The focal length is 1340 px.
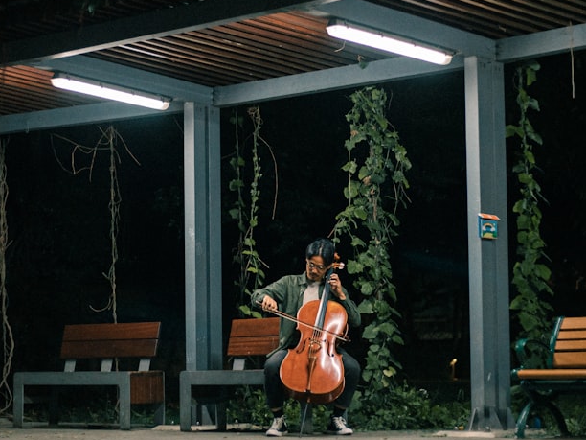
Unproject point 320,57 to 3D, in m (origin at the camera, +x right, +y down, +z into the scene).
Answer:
(0.24, -1.41, 11.64)

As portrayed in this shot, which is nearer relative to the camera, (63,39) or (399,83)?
(63,39)

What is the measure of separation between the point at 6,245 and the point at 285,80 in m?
4.64

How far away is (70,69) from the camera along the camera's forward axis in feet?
38.2

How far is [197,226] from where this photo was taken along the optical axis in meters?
12.8

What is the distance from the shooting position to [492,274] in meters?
10.8

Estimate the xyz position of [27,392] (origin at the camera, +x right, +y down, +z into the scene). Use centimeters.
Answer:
(-351, 227, 1780)

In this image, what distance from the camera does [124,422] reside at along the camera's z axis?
12497 millimetres

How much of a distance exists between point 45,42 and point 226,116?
8.48 meters

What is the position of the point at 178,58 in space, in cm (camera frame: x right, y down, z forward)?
(-101, -142, 1180)

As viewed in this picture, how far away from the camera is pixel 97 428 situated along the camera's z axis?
12.9 metres

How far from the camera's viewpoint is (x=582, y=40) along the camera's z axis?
34.4ft

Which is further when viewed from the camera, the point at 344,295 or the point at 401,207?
the point at 401,207

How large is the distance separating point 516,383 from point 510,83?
25.7 ft

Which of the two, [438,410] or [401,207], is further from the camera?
[401,207]

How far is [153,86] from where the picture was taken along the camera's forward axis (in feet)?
40.8

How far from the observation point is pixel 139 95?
12519mm

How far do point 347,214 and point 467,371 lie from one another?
21246 mm

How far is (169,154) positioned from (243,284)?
715 cm

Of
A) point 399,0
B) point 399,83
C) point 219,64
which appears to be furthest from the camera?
point 399,83

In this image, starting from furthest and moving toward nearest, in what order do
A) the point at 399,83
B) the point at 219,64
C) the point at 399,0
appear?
the point at 399,83 → the point at 219,64 → the point at 399,0

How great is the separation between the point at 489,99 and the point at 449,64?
0.43m

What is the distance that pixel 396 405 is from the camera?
1230cm
